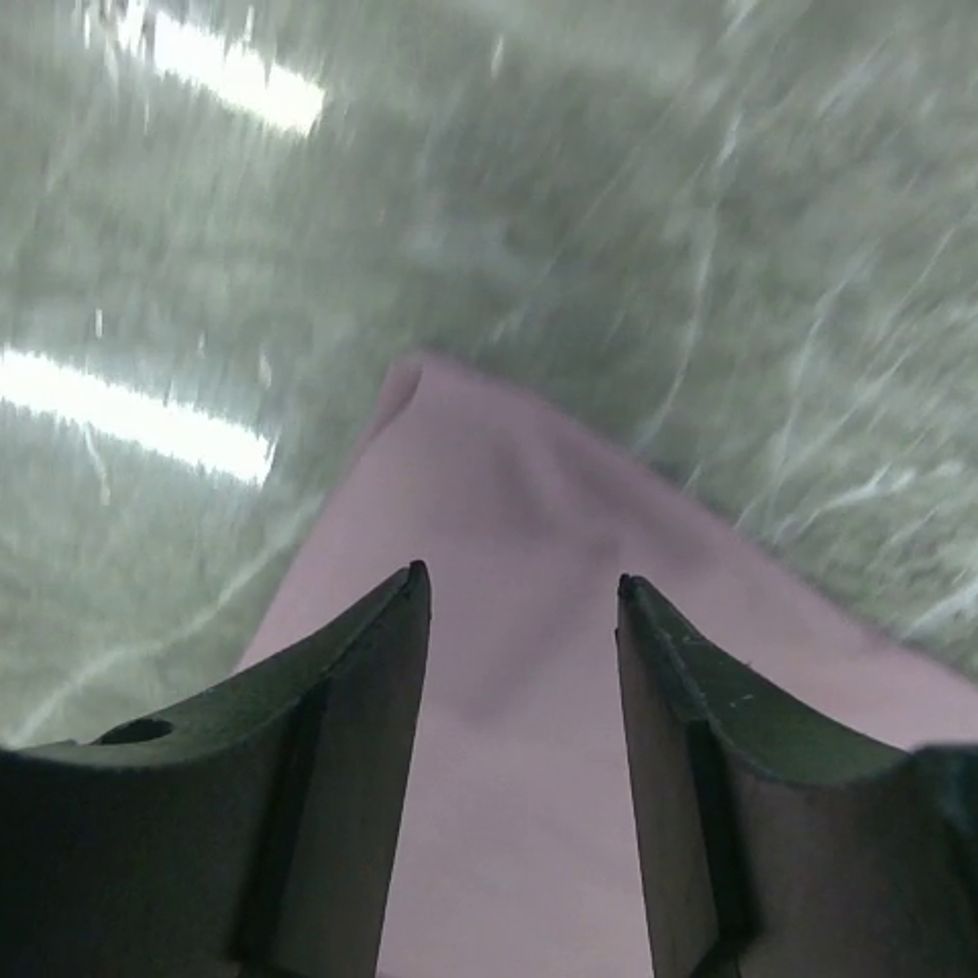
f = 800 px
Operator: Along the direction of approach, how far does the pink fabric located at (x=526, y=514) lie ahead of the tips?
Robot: around 1.8 in
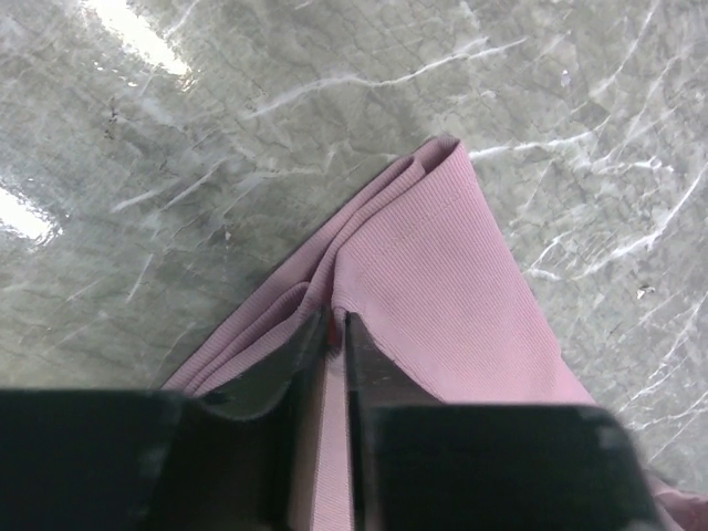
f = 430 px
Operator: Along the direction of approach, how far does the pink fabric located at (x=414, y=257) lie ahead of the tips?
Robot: around 2.0 in
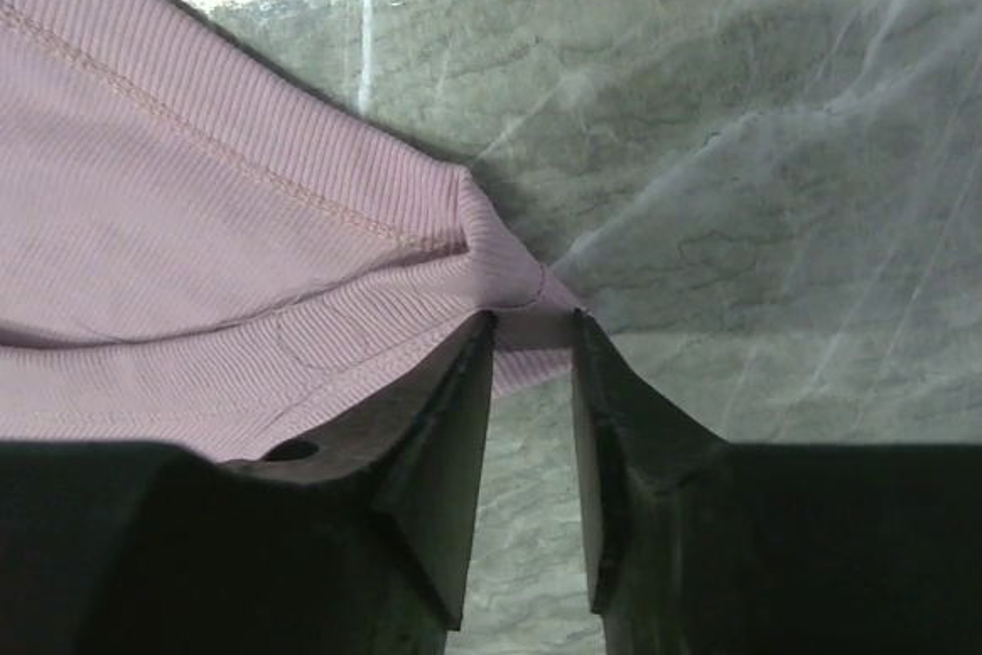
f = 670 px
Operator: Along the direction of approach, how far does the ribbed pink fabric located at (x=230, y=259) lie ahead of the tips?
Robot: around 0.5 in
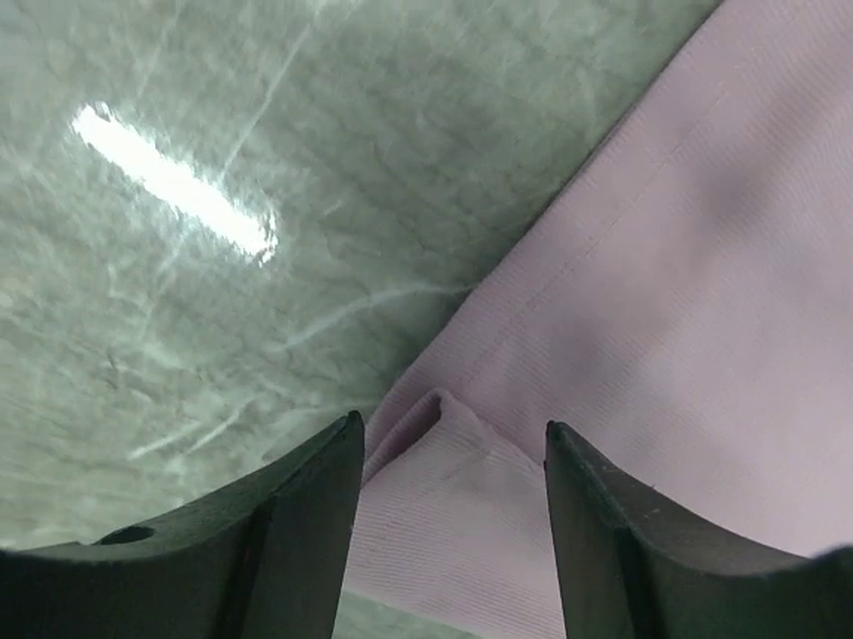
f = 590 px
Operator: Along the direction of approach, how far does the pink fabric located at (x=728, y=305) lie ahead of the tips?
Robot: around 1.7 in
